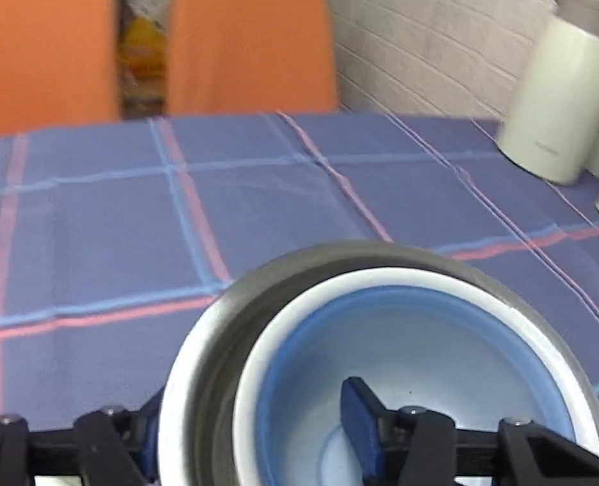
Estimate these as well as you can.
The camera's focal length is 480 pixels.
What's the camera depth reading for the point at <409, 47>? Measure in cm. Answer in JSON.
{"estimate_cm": 97.8}
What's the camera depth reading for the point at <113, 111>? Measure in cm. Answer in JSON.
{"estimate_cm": 80.9}
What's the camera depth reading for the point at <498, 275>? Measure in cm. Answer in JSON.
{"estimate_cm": 38.4}
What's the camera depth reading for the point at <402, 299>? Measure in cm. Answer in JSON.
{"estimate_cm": 14.1}
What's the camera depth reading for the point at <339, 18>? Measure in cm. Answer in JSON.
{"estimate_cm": 121.5}
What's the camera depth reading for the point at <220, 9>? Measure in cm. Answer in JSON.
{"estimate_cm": 87.4}
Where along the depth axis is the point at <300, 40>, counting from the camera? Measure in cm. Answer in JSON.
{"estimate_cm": 96.9}
